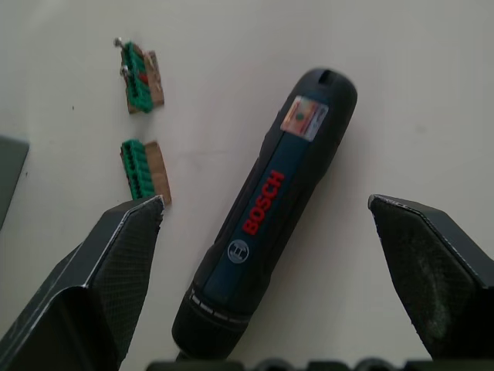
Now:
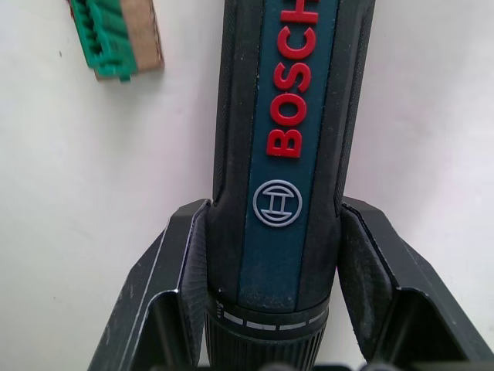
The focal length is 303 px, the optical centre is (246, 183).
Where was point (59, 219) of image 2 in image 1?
hidden
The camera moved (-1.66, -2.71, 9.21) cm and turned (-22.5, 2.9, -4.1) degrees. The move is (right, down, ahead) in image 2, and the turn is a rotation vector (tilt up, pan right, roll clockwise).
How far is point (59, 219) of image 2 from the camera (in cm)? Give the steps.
In image 1: hidden, so can't triangulate
Estimated depth ~ 12.5 cm
